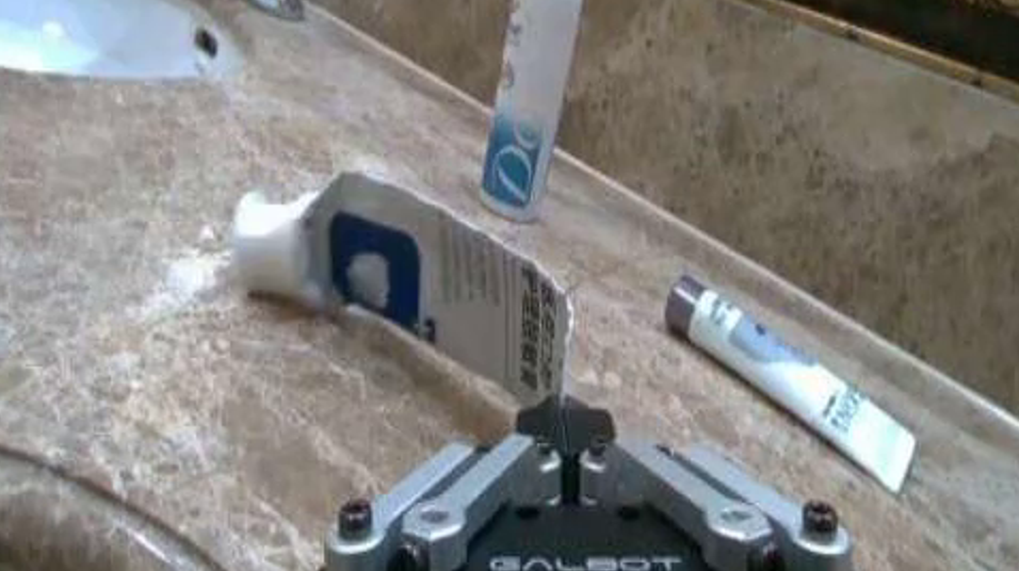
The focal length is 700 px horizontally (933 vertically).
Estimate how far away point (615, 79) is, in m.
0.527
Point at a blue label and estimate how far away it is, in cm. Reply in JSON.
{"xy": [512, 145], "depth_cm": 40.1}
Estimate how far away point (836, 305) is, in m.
0.436
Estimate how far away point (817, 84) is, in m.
0.438
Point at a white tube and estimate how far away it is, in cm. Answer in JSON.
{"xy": [834, 410], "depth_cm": 30.2}
